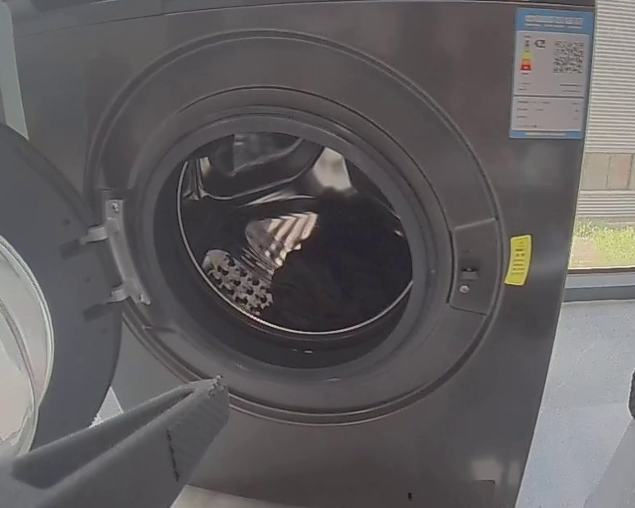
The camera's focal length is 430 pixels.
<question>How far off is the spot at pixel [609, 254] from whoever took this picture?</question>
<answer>101.2 centimetres</answer>
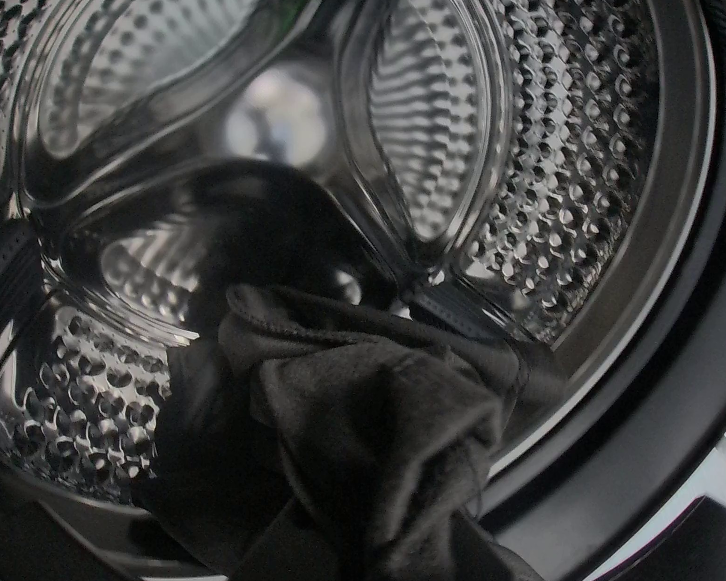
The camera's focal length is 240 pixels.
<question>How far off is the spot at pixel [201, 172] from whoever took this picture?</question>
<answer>15.5 centimetres</answer>
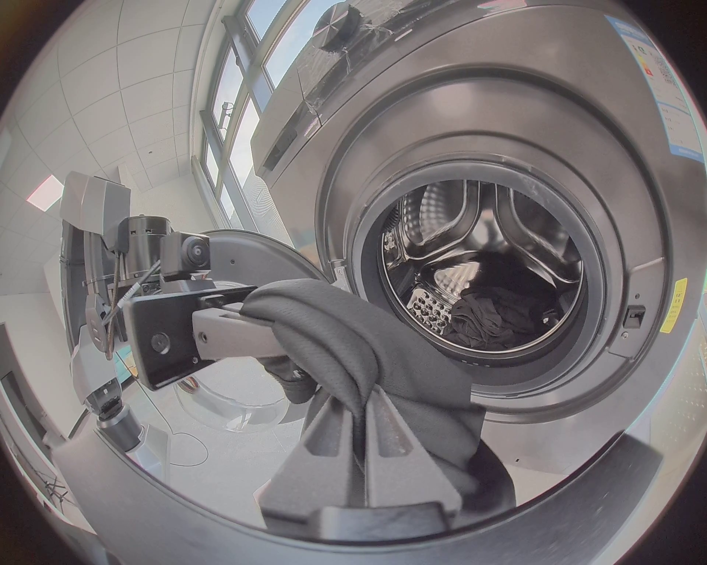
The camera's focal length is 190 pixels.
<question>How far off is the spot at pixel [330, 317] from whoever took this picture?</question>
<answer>7.9 centimetres</answer>
